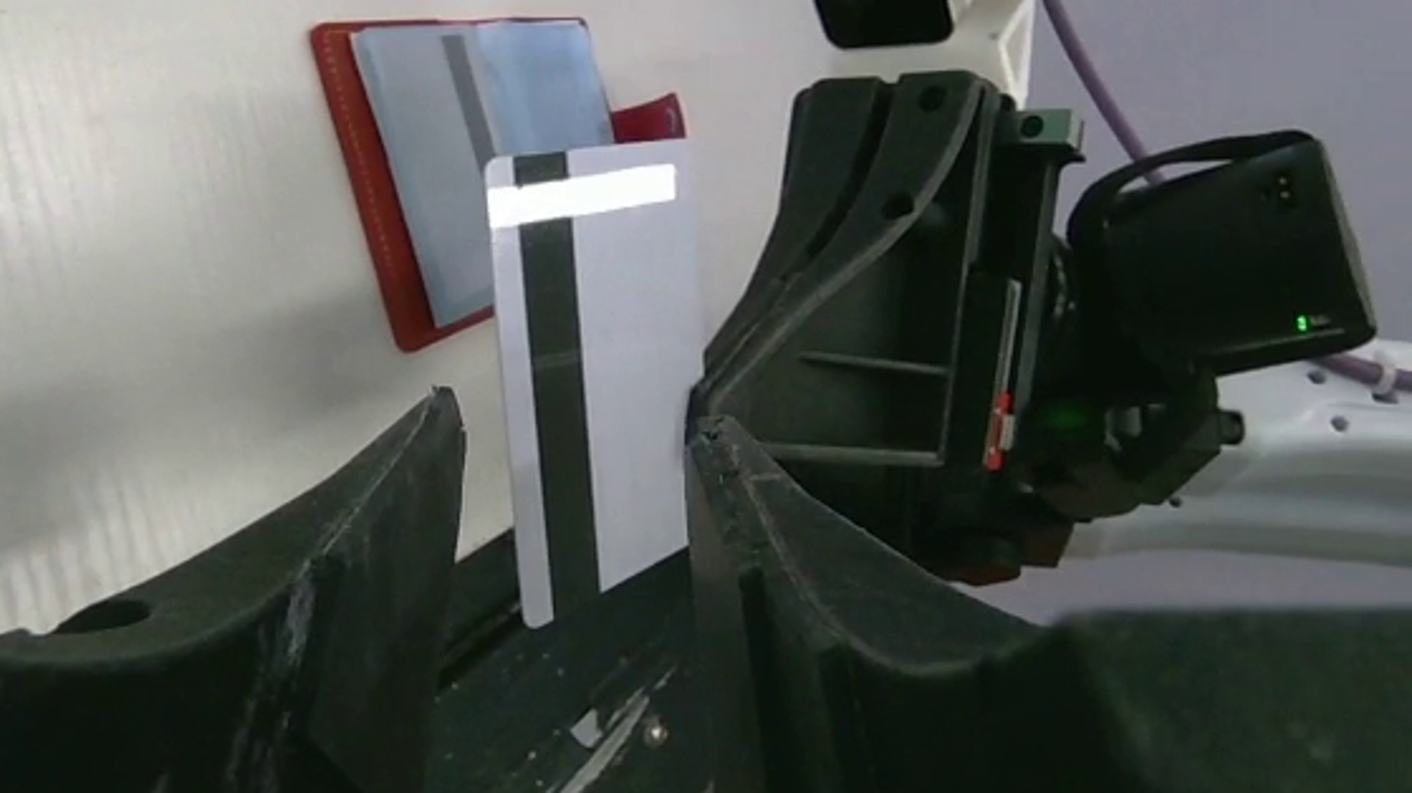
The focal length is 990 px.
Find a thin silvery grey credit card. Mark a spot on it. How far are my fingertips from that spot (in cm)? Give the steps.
Where the fingertips would meet: pixel (577, 440), depth ≈ 14.9 cm
Thin silvery grey credit card: pixel (594, 226), depth ≈ 18.1 cm
Forward = object depth - fingertip depth = 18.1 - 14.9 = 3.2 cm
Right of the fingertips ≈ 0.2 cm
Down from the fingertips ≈ -3.5 cm
Straight-line distance = √(forward² + right² + down²) = √(3.2² + 0.2² + (-3.5)²) = 4.7 cm
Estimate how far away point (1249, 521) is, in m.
0.382
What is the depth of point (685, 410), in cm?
20.4
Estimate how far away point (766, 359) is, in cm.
21.5
